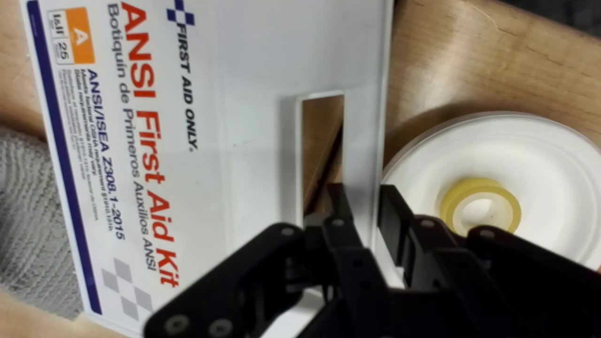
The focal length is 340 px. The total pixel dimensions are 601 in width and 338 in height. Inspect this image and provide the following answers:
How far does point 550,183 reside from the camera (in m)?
0.22

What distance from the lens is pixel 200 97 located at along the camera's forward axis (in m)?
0.16

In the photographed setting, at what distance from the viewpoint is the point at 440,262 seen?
9.7 cm

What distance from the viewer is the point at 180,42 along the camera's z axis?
0.520 ft

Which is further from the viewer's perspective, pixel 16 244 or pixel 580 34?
pixel 16 244

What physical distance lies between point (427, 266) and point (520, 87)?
0.551 ft

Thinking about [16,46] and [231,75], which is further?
[16,46]

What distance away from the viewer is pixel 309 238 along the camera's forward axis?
124mm

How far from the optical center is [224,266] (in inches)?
3.94

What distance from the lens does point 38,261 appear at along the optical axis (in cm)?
30.0

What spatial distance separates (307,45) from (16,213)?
0.963 feet

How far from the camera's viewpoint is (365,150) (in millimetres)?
151

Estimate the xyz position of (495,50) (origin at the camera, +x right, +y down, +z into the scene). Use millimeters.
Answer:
(117, -72, 208)

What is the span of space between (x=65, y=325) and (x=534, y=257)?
1.293 ft

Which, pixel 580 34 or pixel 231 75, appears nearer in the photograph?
pixel 231 75

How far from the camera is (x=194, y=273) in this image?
0.652 ft

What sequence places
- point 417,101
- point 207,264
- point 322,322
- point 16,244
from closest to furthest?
1. point 322,322
2. point 207,264
3. point 417,101
4. point 16,244

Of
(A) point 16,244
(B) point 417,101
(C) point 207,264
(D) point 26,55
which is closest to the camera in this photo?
(C) point 207,264

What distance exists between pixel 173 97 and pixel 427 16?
153 mm

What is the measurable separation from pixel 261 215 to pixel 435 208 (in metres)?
0.13

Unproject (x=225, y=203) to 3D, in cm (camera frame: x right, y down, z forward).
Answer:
(-3.9, 1.7, 17.7)

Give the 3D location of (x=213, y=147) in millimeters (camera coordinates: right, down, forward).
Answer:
(-43, -11, 169)

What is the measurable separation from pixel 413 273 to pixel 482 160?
0.419 ft
